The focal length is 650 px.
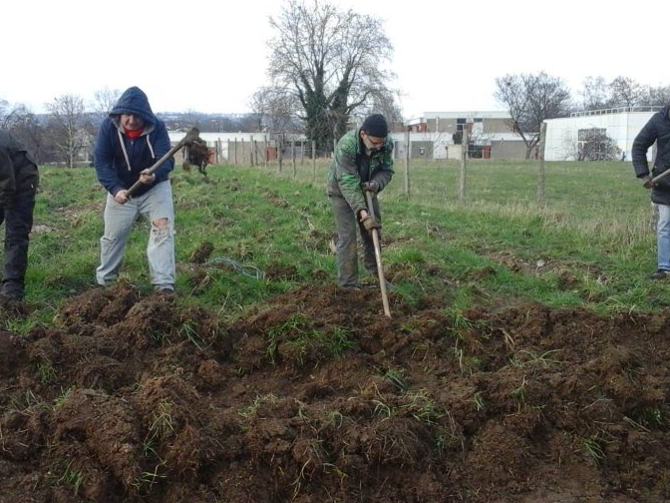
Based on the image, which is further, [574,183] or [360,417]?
[574,183]

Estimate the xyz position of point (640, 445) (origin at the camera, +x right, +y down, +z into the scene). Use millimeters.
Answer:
(1564, 991, 3365)

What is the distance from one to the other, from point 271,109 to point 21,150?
135 feet

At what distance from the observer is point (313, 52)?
1806 inches

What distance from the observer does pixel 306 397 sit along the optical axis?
389 cm

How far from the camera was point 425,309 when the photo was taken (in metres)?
5.28

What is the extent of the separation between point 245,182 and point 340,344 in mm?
14602

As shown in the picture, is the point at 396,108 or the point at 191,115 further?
the point at 191,115

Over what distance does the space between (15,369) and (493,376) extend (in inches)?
113

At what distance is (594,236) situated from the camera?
8392mm

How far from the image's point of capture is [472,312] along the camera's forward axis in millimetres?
4791

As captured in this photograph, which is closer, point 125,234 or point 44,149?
point 125,234

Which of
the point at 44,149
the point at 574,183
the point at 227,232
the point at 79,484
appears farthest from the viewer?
the point at 44,149

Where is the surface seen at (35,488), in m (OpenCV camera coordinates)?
(-1.30, 1.03, 2.88)

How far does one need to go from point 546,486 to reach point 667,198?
14.9ft

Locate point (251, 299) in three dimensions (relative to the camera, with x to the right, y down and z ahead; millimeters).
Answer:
(-733, 423, 5766)

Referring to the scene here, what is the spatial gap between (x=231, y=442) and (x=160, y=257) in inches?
107

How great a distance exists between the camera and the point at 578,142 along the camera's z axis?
5080 cm

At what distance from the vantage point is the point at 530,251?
8013 millimetres

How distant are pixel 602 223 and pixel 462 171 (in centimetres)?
440

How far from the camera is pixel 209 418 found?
11.1ft

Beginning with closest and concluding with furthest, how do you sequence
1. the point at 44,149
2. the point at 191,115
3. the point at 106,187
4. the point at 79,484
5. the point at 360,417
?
1. the point at 79,484
2. the point at 360,417
3. the point at 106,187
4. the point at 44,149
5. the point at 191,115

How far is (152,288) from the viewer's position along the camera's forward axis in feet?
19.1
